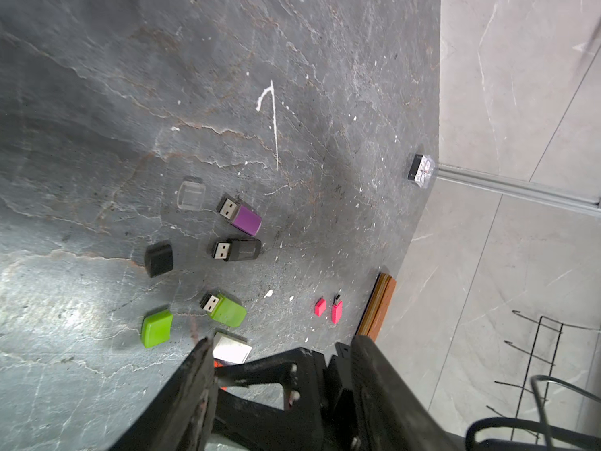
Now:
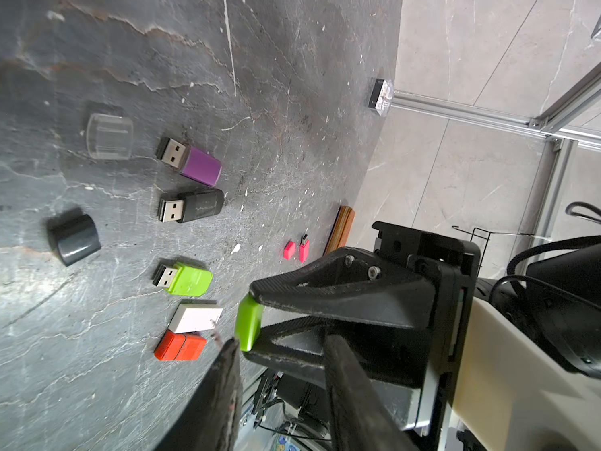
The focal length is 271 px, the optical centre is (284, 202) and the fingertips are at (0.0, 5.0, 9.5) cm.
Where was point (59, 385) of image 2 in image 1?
[126, 371]
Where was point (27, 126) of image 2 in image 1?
[149, 187]
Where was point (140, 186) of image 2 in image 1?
[203, 229]
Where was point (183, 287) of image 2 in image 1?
[222, 316]
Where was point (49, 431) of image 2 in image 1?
[112, 409]
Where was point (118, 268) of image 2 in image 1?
[179, 288]
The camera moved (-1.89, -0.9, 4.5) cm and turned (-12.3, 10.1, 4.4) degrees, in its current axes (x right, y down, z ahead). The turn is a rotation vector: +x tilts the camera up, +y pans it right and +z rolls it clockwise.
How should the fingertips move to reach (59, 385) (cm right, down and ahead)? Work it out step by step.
In image 1: (126, 371)
Lens distortion: small
Without the rotation = (126, 371) rotated by (12.3, -10.1, -4.4) degrees = (89, 326)
Disparity in y = 326 − 385 = -59 px
Pixels from centre = 326 − 202 = 124 px
Depth = (focal length × move down − pixels from centre × move ahead) / disparity = (271 × (-0.9) − 124 × 4.5) / (-59) = (-243.9 − 558) / (-59) = -801.9 / (-59) = 13.6 cm
Right of the camera ≈ -11.3 cm
Down from the camera ≈ 8.6 cm
From the fingertips = (right, down, depth) − fingertips = (-11.3, 8.6, 13.6) − (0.0, 5.0, 9.5) = (-11.3, 3.6, 4.1) cm
Between the fingers? no
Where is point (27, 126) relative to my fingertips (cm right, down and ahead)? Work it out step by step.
In image 1: (149, 187)
Lens distortion: small
Without the rotation = (149, 187) rotated by (12.3, -10.1, -4.4) degrees = (73, 136)
Disparity in x = 73 − 27 = 46 px
Pixels from centre = 73 − 284 = -211 px
Depth = (focal length × move right − pixels from centre × move ahead) / disparity = (271 × (-1.89) − (-211) × 4.5) / 46 = (-512.19 − (-949.5)) / 46 = 437.31 / 46 = 9.5 cm
Right of the camera ≈ -9.0 cm
Down from the camera ≈ -2.5 cm
From the fingertips = (right, down, depth) − fingertips = (-9.0, -2.5, 9.5) − (0.0, 5.0, 9.5) = (-9.0, -7.5, 0.0) cm
Between the fingers? no
